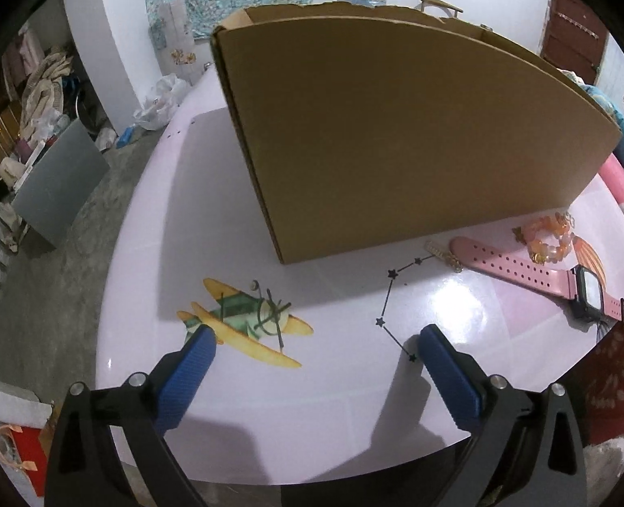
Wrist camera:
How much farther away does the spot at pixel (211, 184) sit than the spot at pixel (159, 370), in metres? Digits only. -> 0.097
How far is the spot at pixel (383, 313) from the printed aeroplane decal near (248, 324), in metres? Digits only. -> 0.066
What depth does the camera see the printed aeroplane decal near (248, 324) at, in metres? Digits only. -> 0.116
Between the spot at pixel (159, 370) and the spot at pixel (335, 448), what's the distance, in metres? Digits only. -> 0.081
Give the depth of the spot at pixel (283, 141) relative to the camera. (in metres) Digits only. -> 0.067
